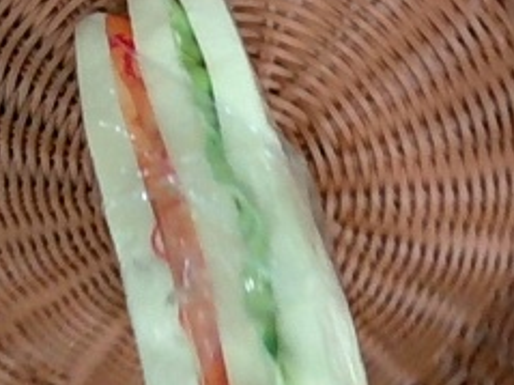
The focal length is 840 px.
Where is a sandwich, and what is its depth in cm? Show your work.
Location: (254, 381)
Edge pixels: (124, 281), (321, 236)
Size in pixels = √((321 − 124)² + (281 − 236)²) = 202 px
Actual size ≈ 5.4 cm
Depth = focal length × actual size / size in pixels = 840 × 5.4 / 202 = 22.5 cm
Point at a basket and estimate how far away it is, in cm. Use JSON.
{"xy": [465, 31], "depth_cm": 26.9}
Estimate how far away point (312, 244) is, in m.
0.230
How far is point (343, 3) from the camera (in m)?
0.268
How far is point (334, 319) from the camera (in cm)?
22.2
